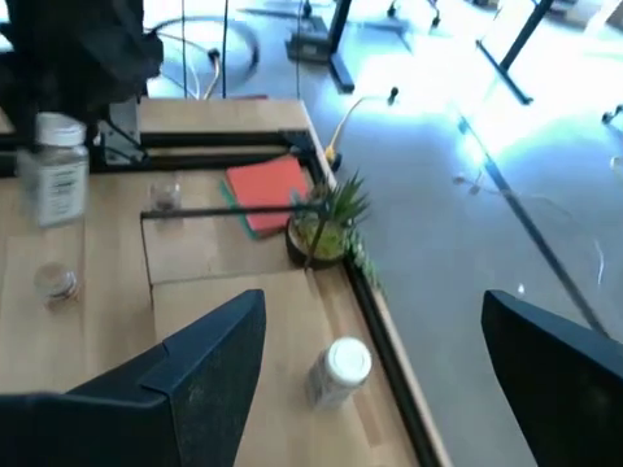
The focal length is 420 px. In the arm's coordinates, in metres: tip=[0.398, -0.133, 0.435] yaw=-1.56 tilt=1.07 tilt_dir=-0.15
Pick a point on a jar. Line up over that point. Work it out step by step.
Jar: at (56, 175)
Where the gripper would land: below the picture
Error right in the picture ≈ -0.215 m
Error up in the picture ≈ 0.235 m
Picture right, in the arm's axes = (cos(yaw), sin(yaw)) = (cos(-1.56), sin(-1.56)) = (0.011, -1.000)
Picture up, in the arm's axes = (-sin(yaw), cos(yaw)) = (1.000, 0.011)
Move = error right × picture right + error up × picture up = -0.215 × (0.011, -1.000) + 0.235 × (1.000, 0.011) = (0.233, 0.218) m
New position = tip + move = (0.398, -0.133) + (0.233, 0.218) = (0.631, 0.085) m
Distance to move = √(0.233² + 0.218²) = 0.319 m
Lined up before moving (within 0.02 m)? 0.319 ≥ 0.02, so no
